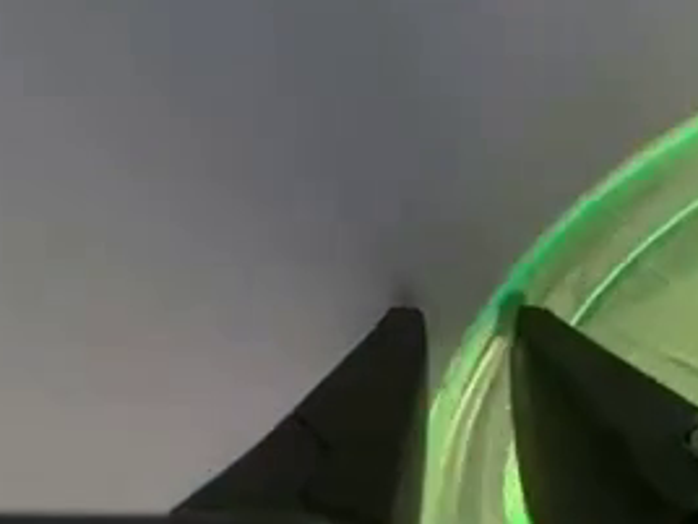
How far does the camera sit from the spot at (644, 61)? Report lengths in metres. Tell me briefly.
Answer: The depth is 0.092m.
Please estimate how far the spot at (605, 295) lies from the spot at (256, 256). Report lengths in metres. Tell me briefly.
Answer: Straight line: 0.048m.
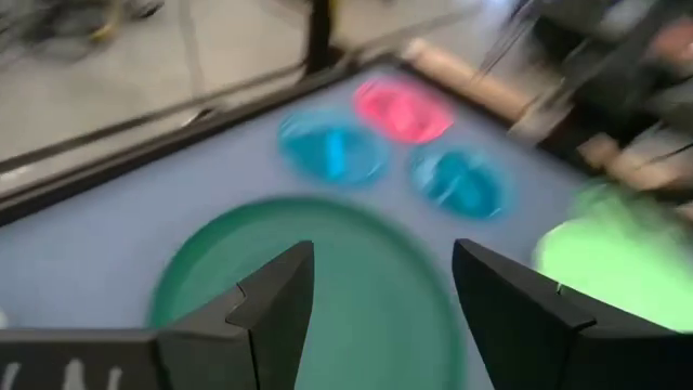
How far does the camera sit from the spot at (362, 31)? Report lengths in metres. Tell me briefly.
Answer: The depth is 2.791m.
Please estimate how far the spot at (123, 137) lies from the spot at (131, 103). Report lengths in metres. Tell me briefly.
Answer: Straight line: 0.289m.
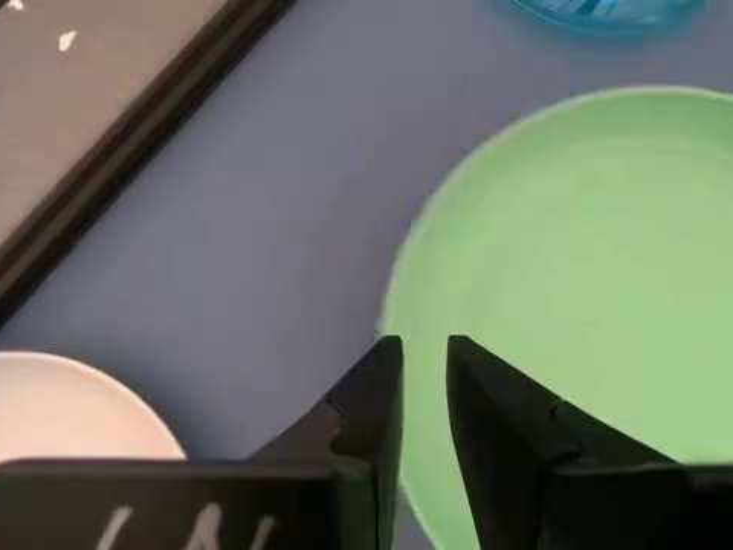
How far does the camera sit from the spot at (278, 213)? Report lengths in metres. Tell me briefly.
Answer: The depth is 0.273m.
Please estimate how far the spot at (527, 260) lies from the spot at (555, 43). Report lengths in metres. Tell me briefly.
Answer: Straight line: 0.134m.
